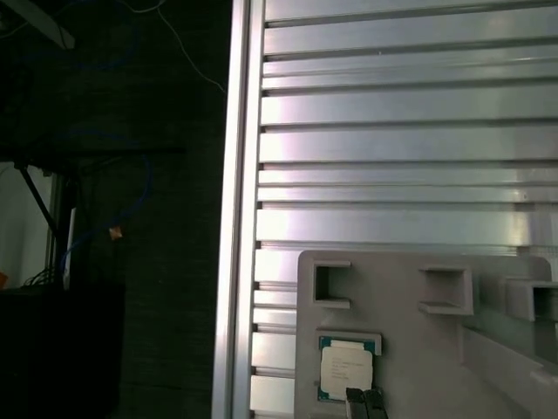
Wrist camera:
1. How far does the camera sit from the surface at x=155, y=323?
125.0 cm
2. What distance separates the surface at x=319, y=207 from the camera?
33.3 cm
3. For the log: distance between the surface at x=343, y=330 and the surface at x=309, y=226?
10.0 cm
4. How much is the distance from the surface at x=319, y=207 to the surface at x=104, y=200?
119.4 cm
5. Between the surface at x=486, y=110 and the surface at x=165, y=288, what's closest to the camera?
the surface at x=486, y=110
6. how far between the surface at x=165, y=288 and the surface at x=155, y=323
13.0 cm
